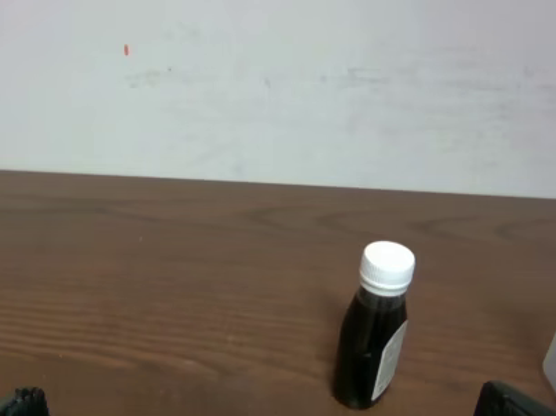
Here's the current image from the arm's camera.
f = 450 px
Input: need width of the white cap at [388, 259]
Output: 2.8 cm
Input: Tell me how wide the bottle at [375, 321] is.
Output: 3.8 cm
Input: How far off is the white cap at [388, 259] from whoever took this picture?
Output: 25.6 cm
